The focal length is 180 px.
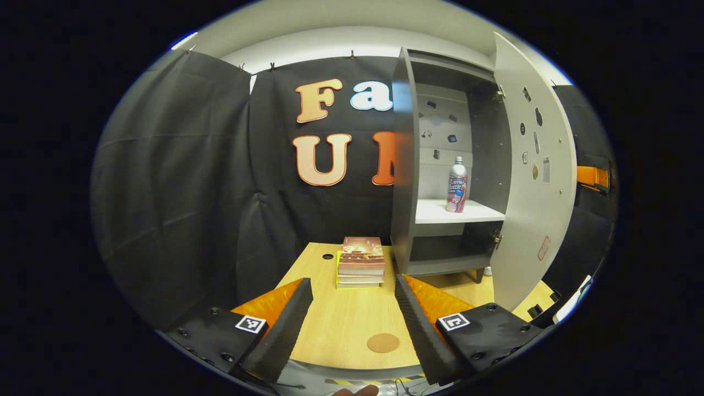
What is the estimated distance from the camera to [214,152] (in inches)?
24.94

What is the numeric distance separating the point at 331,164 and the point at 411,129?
0.577 m

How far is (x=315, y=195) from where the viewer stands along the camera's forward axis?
0.979 m

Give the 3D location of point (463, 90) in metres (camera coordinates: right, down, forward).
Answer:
(0.524, -0.609, 0.571)

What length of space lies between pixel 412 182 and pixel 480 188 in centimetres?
42.9

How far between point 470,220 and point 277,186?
99.1 centimetres

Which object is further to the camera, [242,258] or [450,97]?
[242,258]

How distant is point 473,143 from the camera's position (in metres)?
0.647

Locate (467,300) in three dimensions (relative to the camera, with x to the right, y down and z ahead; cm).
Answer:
(41.4, 41.6, 45.8)

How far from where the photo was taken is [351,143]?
0.896 meters

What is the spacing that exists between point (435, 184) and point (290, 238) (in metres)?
0.909

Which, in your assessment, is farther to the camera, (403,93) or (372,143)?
(372,143)

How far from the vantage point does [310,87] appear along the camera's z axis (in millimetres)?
843

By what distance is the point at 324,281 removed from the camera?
0.651m

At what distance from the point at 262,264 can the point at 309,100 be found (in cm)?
114.8

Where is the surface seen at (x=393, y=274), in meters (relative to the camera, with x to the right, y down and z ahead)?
(0.167, 0.363, 0.708)

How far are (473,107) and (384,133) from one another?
0.495 meters

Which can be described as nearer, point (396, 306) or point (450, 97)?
point (396, 306)

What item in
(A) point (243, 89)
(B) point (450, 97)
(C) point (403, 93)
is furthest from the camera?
(A) point (243, 89)

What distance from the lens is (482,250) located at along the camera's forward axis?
0.565 m

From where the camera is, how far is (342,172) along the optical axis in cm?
93.3

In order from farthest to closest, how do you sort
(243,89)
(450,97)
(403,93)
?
(243,89)
(450,97)
(403,93)

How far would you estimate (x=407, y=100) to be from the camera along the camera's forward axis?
1.378 feet
